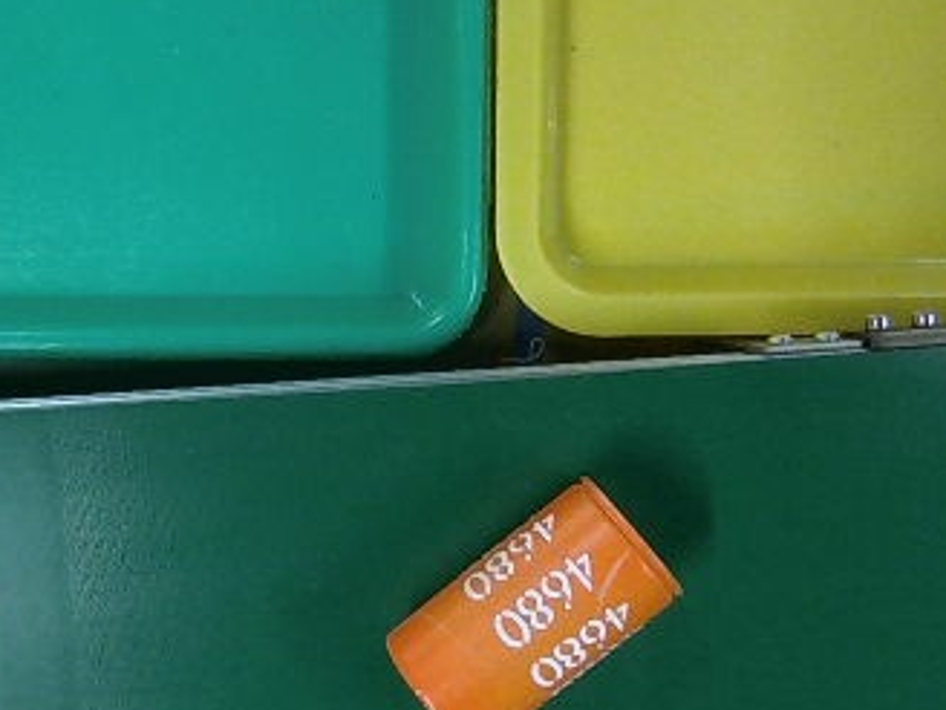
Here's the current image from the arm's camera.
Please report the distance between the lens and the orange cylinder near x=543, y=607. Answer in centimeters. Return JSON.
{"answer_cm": 39.9}
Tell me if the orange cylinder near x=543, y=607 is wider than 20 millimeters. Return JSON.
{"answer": true}
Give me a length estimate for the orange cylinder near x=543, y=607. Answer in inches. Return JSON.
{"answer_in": 3.2}
